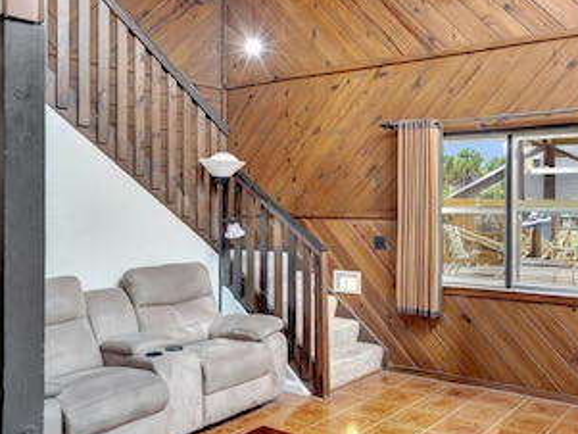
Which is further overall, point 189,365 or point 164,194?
point 164,194

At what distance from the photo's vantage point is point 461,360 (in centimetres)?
504

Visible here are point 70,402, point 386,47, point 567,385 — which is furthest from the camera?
point 386,47

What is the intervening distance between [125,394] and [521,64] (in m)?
3.60

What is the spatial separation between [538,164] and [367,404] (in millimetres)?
2302

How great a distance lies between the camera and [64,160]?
4562 millimetres

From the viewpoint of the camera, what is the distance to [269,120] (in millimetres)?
6383

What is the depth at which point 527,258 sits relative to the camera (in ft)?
15.9

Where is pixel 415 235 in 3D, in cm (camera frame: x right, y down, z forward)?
(108, 15, 512)

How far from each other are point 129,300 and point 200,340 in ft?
1.94

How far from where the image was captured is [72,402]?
3.50m

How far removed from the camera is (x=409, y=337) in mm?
5360

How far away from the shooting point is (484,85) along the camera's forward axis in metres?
4.78

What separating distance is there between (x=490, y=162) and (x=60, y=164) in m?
3.29

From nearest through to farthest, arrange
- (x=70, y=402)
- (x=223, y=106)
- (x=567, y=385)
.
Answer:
(x=70, y=402), (x=567, y=385), (x=223, y=106)

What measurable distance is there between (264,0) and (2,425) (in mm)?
5017

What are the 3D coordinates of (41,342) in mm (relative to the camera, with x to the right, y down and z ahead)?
(-889, 453, 2457)

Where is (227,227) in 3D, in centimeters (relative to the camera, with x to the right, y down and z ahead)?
(-50, 8, 545)

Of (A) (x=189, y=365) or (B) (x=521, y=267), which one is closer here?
(A) (x=189, y=365)

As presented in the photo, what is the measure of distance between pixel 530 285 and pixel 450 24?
229 cm

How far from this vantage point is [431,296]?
5.07m

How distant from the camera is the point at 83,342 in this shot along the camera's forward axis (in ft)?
13.8
